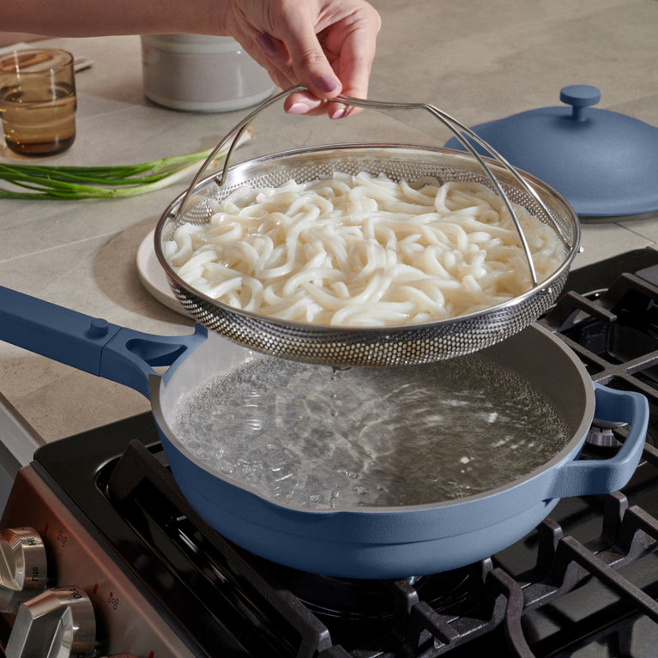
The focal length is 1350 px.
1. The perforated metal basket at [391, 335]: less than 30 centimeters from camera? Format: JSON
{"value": false}
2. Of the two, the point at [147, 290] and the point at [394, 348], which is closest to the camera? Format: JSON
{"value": "point at [394, 348]"}
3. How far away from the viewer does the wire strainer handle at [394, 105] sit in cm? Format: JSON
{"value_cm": 78.9}
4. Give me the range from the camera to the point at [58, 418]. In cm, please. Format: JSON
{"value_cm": 97.8}
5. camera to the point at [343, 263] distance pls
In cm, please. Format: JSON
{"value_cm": 85.2}
